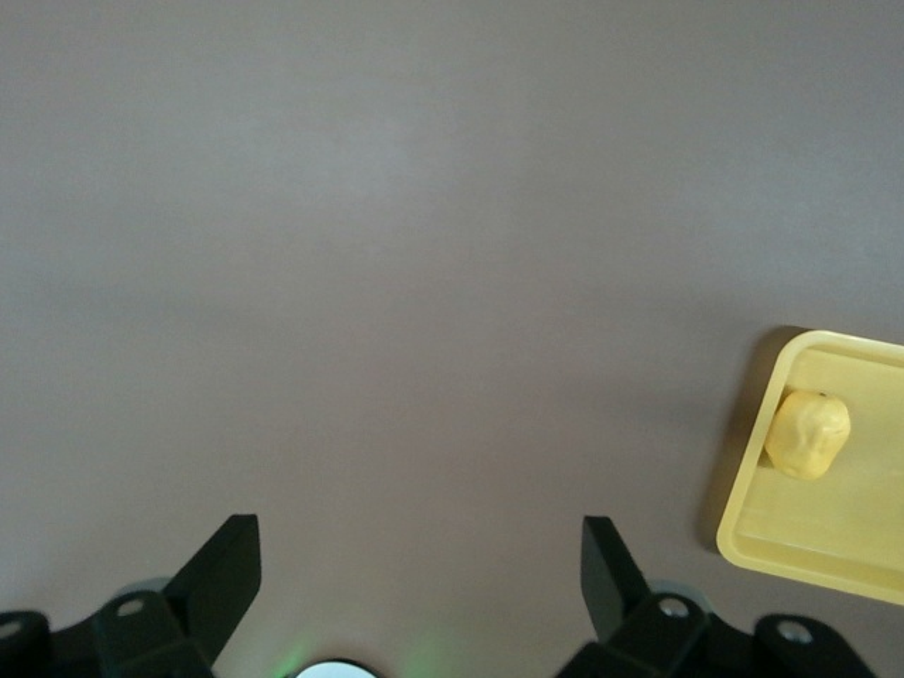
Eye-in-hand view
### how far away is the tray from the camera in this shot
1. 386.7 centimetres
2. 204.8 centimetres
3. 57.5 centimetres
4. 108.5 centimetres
3. 57.5 centimetres

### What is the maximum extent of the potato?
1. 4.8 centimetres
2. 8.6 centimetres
2. 8.6 centimetres

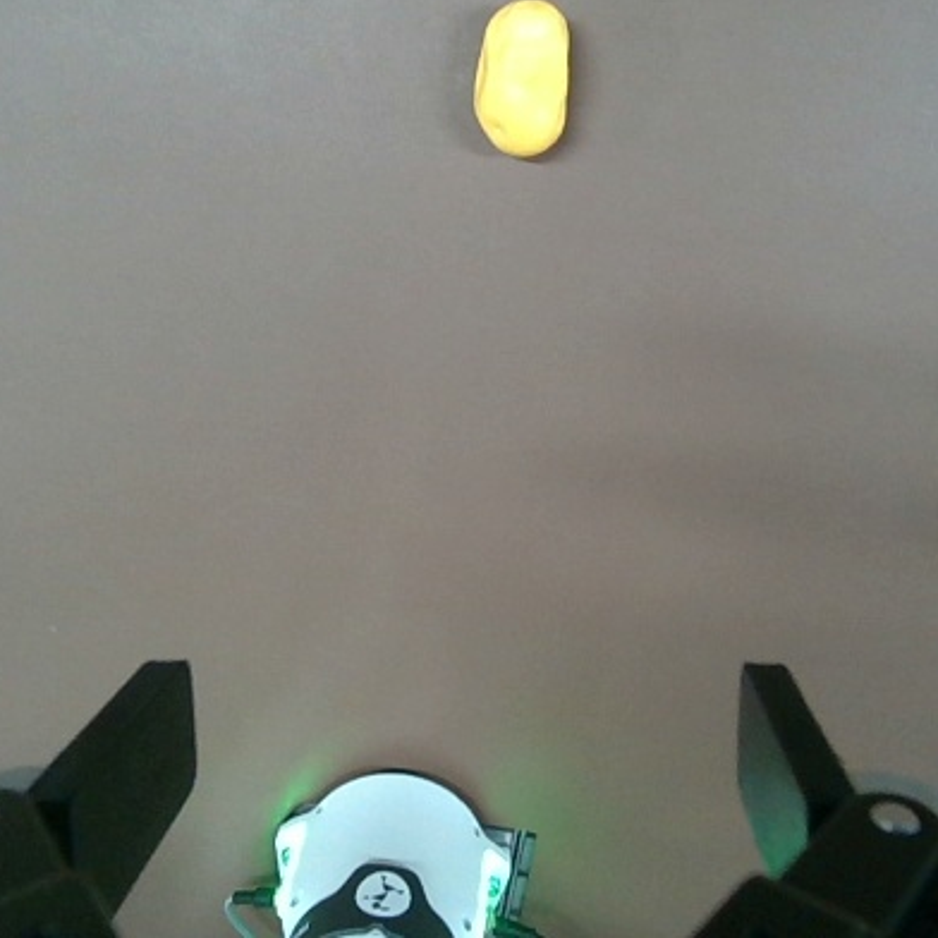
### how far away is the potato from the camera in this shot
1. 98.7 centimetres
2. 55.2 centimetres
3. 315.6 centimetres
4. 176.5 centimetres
2. 55.2 centimetres

